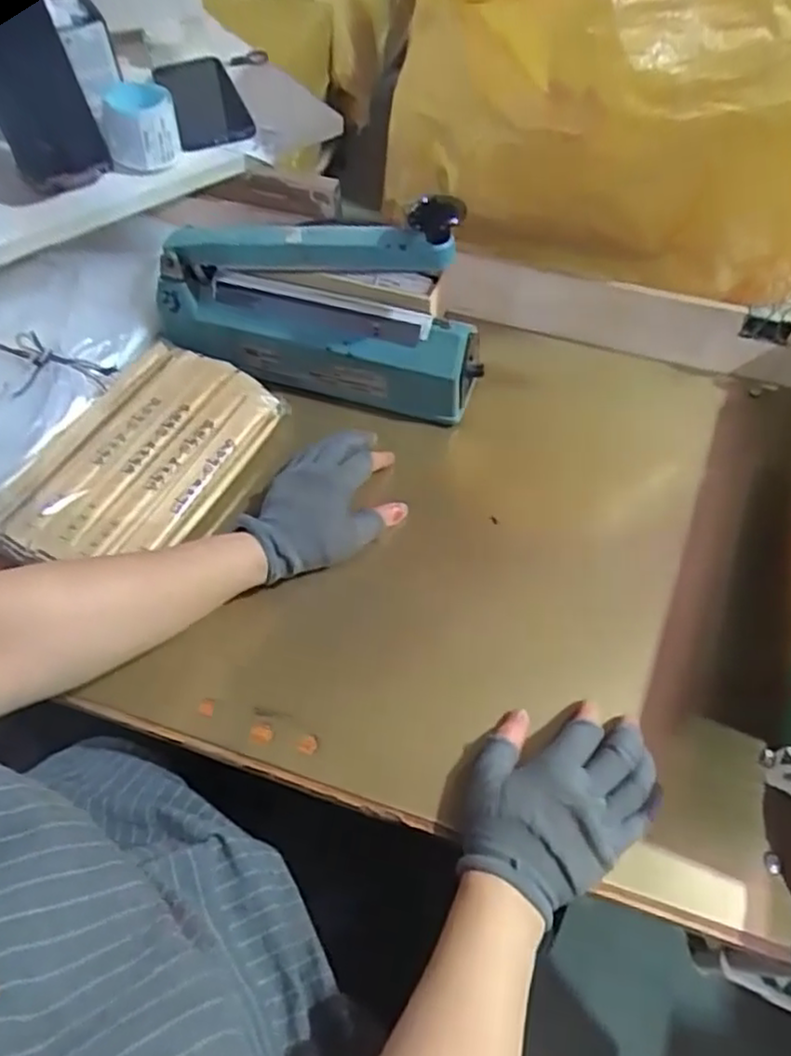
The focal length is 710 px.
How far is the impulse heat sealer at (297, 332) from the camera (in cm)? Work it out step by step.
Edges: (161, 330), (477, 332)
Actual size ≈ 28.0 cm
Size in the image = √((477 − 161)² + (332 − 330)²) = 316 px
Distance = focal length × actual size ÷ size in the image = 710 × 28.0 ÷ 316 = 62.9 cm
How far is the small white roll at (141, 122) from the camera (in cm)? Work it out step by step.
Edges: (140, 82), (140, 174)
Actual size ≈ 8.8 cm
Size in the image = 174 − 82 = 92 px
Distance = focal length × actual size ÷ size in the image = 710 × 8.8 ÷ 92 = 67.9 cm
